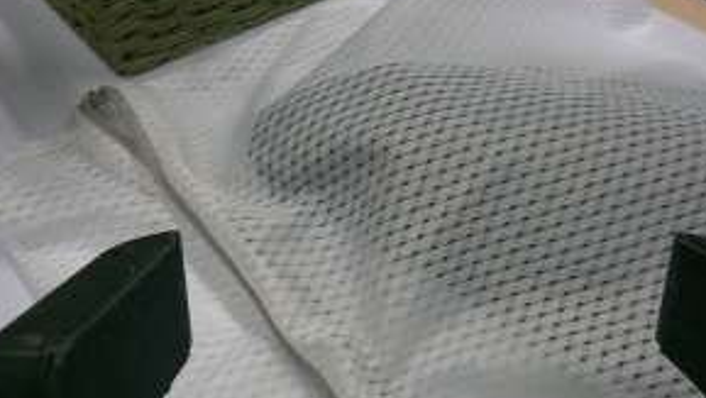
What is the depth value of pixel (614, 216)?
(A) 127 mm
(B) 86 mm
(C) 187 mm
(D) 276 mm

(C)

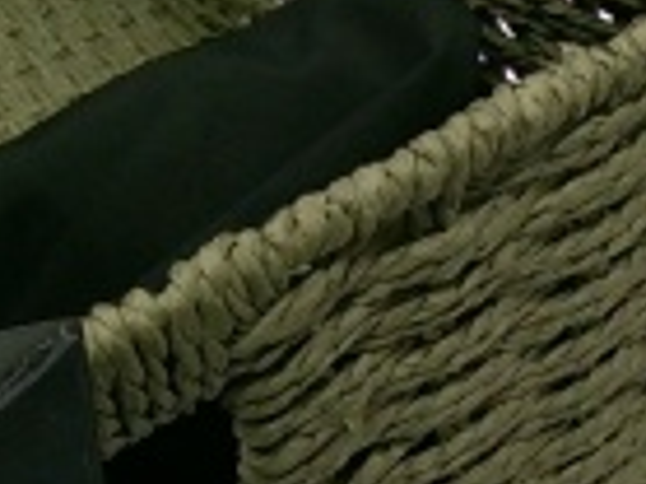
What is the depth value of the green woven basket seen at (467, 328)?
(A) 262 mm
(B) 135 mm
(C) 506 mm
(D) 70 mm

(B)

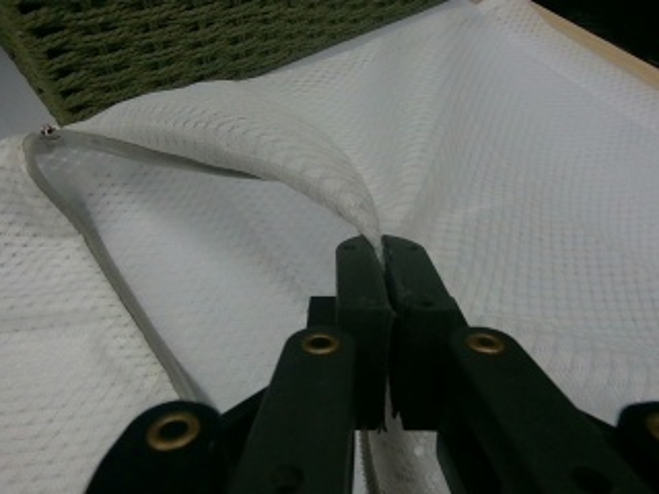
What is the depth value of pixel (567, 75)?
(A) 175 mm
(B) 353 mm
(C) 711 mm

(B)

